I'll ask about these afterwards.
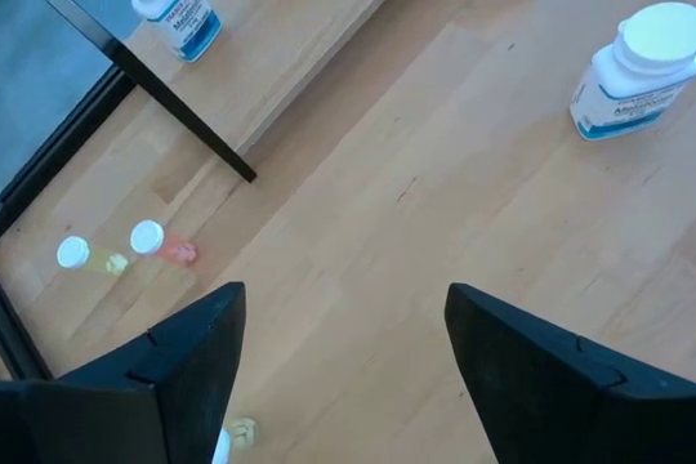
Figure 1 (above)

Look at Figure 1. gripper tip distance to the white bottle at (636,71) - 25.2cm
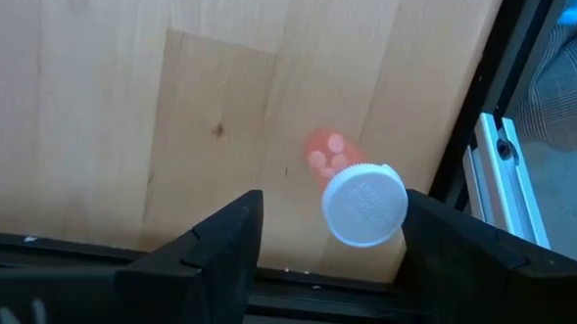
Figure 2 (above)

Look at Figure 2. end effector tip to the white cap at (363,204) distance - 2.1cm
